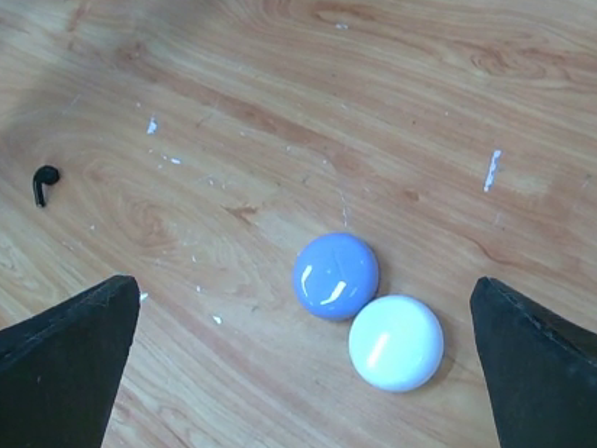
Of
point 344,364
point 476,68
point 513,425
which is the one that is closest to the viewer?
point 513,425

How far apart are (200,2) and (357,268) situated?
0.280m

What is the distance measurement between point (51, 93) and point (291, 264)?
0.948 feet

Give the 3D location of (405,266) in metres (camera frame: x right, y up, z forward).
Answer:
(0.060, -0.024, 0.317)

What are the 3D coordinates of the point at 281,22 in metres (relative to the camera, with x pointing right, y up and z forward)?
(-0.012, 0.150, 0.418)

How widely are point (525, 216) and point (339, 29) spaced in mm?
188

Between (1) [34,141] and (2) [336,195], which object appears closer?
(2) [336,195]

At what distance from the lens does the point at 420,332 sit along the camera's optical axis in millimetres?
282

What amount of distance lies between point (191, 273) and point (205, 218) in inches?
1.50

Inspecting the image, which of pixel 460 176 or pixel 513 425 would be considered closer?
pixel 513 425

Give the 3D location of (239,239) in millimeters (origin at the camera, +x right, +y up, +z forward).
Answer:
(-37, -10, 366)

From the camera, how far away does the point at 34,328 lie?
10.9 cm

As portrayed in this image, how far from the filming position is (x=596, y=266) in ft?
0.911

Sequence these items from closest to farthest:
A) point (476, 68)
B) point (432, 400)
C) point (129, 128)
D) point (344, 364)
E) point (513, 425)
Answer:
point (513, 425) < point (432, 400) < point (344, 364) < point (476, 68) < point (129, 128)

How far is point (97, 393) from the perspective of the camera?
0.129m

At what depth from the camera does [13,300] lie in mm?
424

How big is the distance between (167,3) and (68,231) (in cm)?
20.5

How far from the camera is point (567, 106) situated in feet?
1.023

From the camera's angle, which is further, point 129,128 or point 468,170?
point 129,128

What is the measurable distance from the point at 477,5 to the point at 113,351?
1.058 feet

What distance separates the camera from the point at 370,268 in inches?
12.04

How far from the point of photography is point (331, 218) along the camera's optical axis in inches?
13.60

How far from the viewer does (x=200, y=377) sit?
34.3 centimetres
